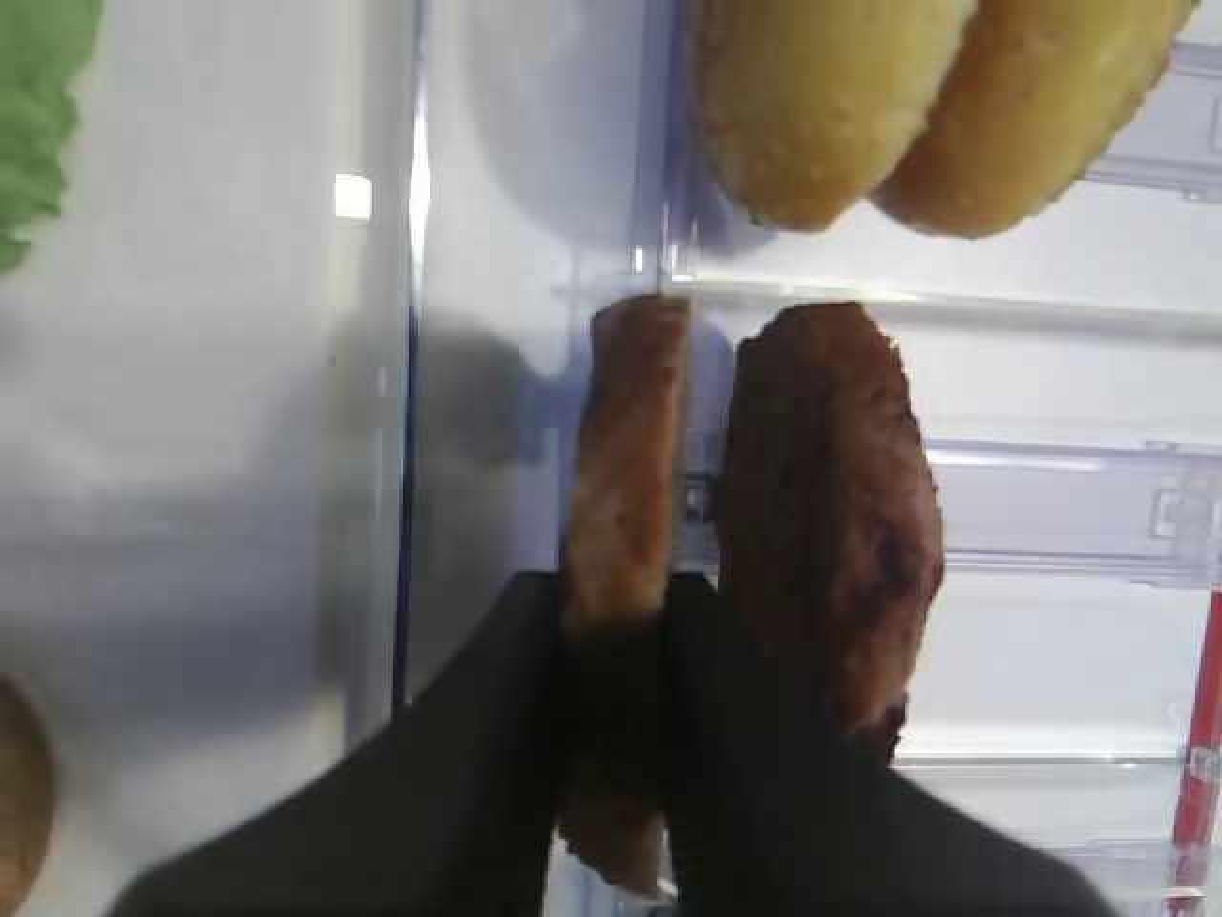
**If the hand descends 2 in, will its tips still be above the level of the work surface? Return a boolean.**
true

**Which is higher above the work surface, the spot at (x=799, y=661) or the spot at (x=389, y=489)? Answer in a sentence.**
It's the spot at (x=799, y=661).

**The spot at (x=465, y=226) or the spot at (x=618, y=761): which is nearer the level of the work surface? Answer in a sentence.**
It's the spot at (x=465, y=226).

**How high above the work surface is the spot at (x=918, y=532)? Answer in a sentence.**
Its height is 3.8 in.

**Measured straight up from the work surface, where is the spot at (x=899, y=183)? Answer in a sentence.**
It's 2.6 in up.

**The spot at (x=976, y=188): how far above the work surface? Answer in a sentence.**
Its height is 3.0 in.

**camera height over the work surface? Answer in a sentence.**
It's 8.8 in up.

